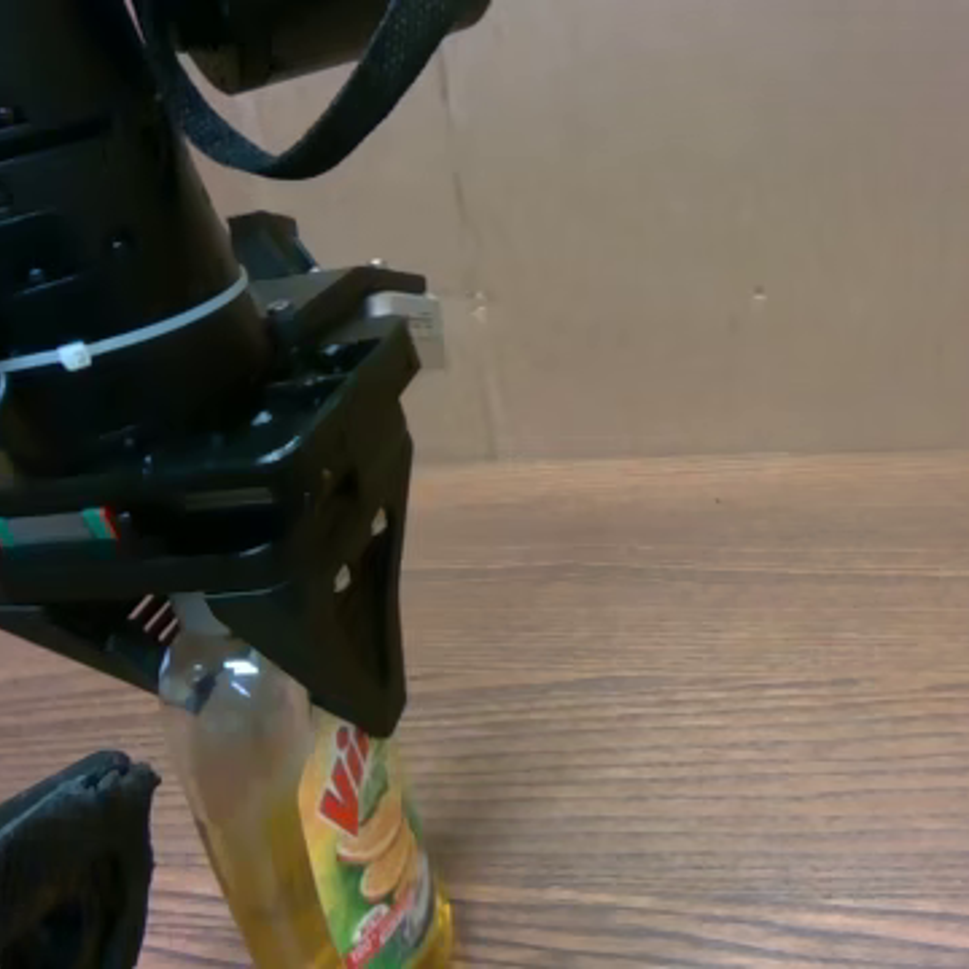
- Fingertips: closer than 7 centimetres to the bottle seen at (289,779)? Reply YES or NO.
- NO
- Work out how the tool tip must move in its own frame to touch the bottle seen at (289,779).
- left: 7.7 centimetres / down: 8.0 centimetres / forward: 8.7 centimetres
